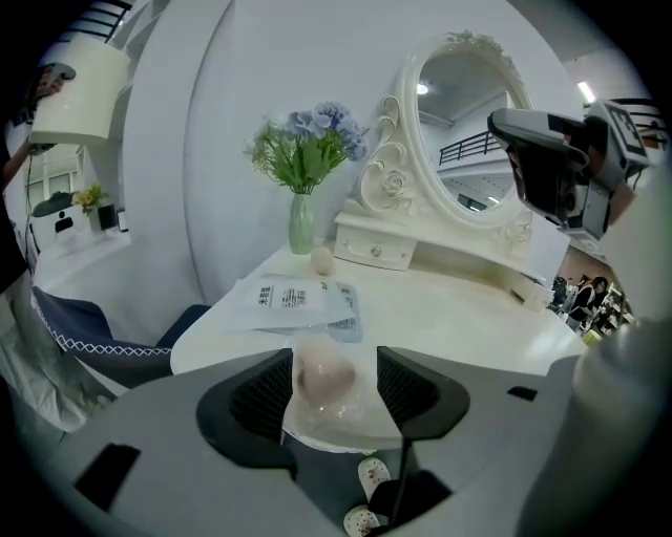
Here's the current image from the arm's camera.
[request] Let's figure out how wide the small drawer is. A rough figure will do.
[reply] 7 cm
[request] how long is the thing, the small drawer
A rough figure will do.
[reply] 16 cm
